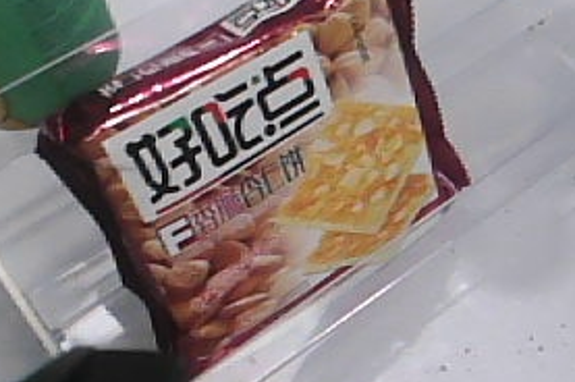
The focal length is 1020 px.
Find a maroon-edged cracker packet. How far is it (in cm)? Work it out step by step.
Location: (262, 158)
Opposite edges: (113, 252), (419, 62)
Apparent size = √((419 - 113)² + (252 - 62)²) = 360 px
True size ≈ 13.7 cm
Depth = focal length × true size / apparent size = 1020 × 13.7 / 360 = 38.8 cm
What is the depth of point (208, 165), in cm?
35.2
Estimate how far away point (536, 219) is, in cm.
45.6
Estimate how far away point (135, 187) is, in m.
0.340
